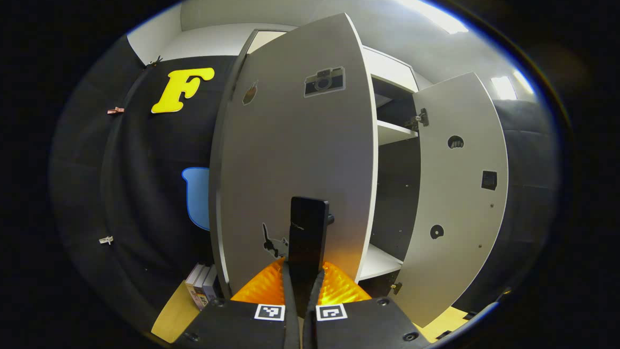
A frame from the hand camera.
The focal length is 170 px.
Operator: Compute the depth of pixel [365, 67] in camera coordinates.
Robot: approximately 119 mm
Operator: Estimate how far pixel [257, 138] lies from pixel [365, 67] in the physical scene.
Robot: approximately 134 mm
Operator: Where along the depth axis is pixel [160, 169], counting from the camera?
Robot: approximately 421 mm
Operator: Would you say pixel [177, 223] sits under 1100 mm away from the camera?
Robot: yes
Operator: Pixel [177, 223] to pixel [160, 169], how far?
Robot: approximately 221 mm
